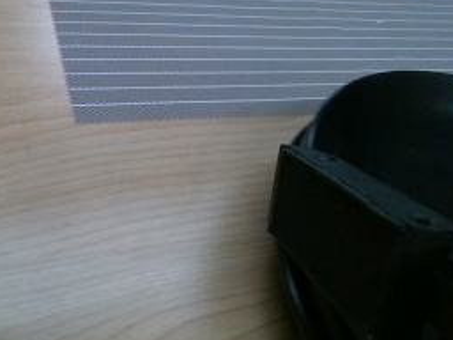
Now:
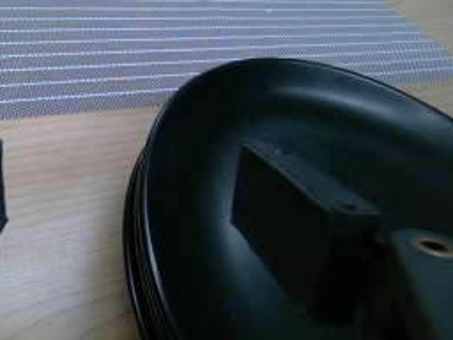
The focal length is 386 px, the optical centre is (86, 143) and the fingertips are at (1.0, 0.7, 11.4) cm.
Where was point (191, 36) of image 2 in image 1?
[302, 46]
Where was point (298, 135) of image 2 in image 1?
[443, 155]
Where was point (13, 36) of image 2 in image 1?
[127, 39]
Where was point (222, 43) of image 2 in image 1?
[334, 54]
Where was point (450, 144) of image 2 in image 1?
out of view
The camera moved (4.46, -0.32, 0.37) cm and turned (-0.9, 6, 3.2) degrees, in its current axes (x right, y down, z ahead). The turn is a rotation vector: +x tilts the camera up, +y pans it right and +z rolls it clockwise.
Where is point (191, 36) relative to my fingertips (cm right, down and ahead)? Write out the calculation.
Same point in image 1: (302, 46)
Lens distortion: small
Corrected for the turn = (302, 46) rotated by (0.9, -6, -3.2) degrees = (247, 34)
Disparity in x = 247 - 191 = 56 px
Pixels from centre = 247 - 86 = 161 px
Depth = (focal length * move right - pixels from centre * move ahead) / disparity = (386 * 4.46 - 161 * 0.37) / 56 = (1721.56 - 59.57) / 56 = 1661.99 / 56 = 29.7 cm
Right of the camera = (x - centre x) * depth / focal length = (191 - 86) * 29.7 / 386 = 8.1 cm
Down from the camera = (y - centre y) * depth / focal length = (36 - 143) * 29.7 / 386 = -8.2 cm
From the fingertips = (right, down, depth) - fingertips = (8.1, -8.2, 29.7) - (1.0, 0.7, 11.4) = (7.1, -8.9, 18.3) cm
Would the fingertips close on that exact spot? no
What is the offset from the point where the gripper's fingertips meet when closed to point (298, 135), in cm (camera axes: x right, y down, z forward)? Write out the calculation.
Same point in image 1: (443, 155)
Lens distortion: small
Corrected for the turn = (443, 155) rotated by (0.9, -6, -3.2) degrees = (374, 131)
Disparity in x = 374 - 298 = 76 px
Pixels from centre = 374 - 86 = 288 px
Depth = (focal length * move right - pixels from centre * move ahead) / disparity = (386 * 4.46 - 288 * 0.37) / 76 = (1721.56 - 106.56) / 76 = 1615 / 76 = 21.2 cm
Right of the camera = (x - centre x) * depth / focal length = (298 - 86) * 21.2 / 386 = 11.6 cm
Down from the camera = (y - centre y) * depth / focal length = (135 - 143) * 21.2 / 386 = -0.4 cm
From the fingertips = (right, down, depth) - fingertips = (11.6, -0.4, 21.2) - (1.0, 0.7, 11.4) = (10.6, -1.1, 9.8) cm
Would the fingertips close on that exact spot? no
